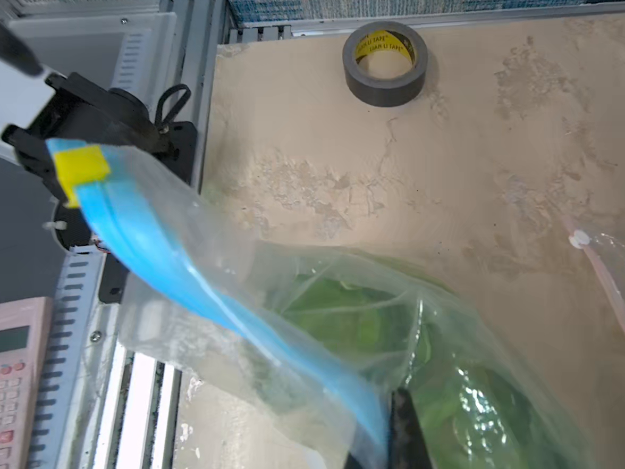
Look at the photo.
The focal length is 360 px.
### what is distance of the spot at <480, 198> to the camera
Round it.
37 centimetres

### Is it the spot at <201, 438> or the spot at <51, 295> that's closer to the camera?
The spot at <201, 438>

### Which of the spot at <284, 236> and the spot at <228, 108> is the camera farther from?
The spot at <228, 108>

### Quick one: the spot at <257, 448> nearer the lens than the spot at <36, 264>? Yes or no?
Yes

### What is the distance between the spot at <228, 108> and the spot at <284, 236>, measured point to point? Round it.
18 centimetres

